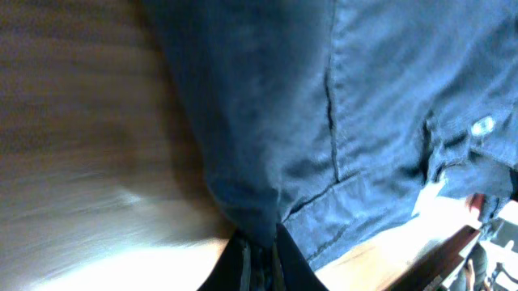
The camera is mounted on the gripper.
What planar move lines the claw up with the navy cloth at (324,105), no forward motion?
Right 0.026 m; up 0.041 m
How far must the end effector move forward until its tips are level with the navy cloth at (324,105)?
0.030 m
